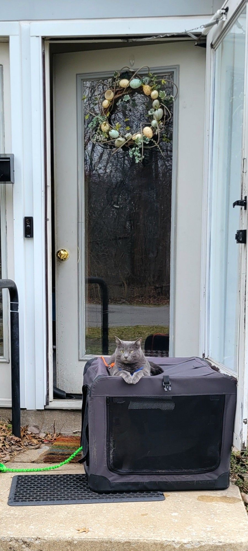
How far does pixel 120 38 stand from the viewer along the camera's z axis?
2611 millimetres

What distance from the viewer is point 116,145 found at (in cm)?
287

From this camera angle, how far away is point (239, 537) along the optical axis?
165 cm

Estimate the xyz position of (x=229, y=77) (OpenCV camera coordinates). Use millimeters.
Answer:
(560, -1051, 2334)

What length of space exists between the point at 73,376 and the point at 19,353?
52 centimetres

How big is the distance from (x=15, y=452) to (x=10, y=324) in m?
0.70

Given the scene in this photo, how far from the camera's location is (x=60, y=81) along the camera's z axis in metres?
2.91

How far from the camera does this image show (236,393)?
1.95m

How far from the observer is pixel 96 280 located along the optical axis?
3008 mm

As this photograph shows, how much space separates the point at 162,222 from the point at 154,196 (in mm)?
175

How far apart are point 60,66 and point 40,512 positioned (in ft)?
8.48

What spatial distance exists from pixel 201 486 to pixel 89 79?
2.47 metres

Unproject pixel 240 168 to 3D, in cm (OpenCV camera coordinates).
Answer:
(58, -53, 219)

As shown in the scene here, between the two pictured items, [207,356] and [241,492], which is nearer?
[241,492]

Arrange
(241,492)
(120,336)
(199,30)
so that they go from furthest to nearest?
(120,336), (199,30), (241,492)

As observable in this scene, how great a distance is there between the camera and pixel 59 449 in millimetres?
2475

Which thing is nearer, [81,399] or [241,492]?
[241,492]

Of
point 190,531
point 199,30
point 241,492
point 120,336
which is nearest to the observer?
point 190,531

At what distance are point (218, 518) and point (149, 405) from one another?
508 millimetres

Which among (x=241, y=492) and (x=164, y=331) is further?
(x=164, y=331)

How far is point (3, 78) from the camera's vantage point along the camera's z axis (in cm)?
268

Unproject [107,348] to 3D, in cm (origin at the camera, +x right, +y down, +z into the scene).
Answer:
(-11, 50, 302)

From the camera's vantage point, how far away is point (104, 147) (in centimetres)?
292
